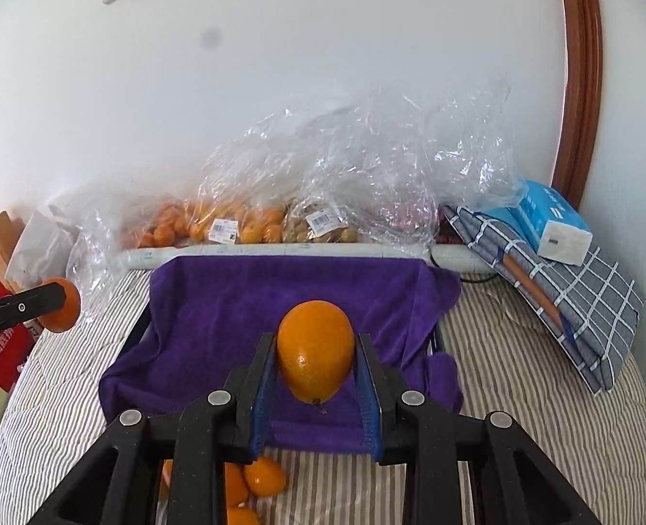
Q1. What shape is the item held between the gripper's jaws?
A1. It is a rounded oval.

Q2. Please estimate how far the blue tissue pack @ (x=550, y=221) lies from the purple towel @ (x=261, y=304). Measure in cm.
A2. About 37.9 cm.

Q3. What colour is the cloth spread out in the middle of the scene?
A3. Purple

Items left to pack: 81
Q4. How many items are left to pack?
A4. There are 81 items left to pack.

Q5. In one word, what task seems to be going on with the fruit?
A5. Bagging

